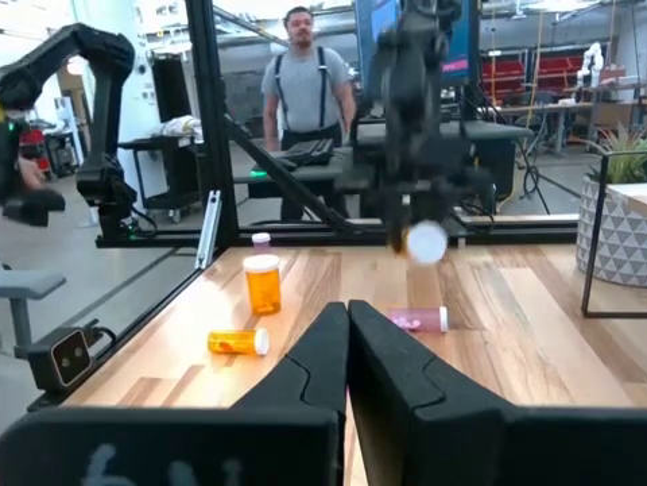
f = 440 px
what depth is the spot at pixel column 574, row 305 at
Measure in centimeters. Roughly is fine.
Its depth is about 52 cm.

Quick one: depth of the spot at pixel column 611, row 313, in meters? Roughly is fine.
Estimated at 0.50 m.

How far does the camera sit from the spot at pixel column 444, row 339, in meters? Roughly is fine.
I'd say 0.47 m.

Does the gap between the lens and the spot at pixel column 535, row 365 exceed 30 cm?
yes

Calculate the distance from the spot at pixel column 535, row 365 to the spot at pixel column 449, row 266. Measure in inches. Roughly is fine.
10 in

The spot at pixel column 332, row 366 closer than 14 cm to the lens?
yes

